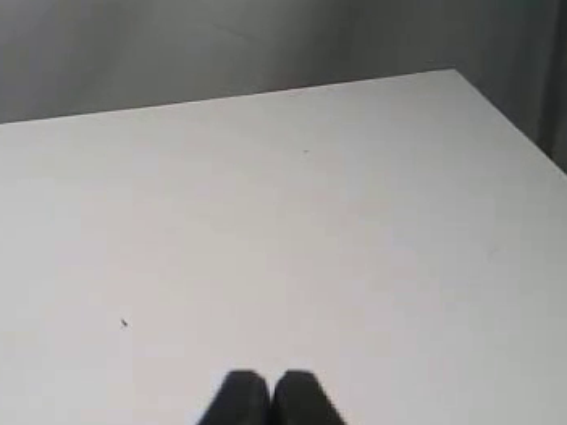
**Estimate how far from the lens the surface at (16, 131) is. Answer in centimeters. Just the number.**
62.5

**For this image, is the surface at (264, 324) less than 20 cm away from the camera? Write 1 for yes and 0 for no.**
0

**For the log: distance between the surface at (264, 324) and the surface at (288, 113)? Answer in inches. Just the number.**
10.4

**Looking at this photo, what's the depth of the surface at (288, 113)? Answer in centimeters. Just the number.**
63.6

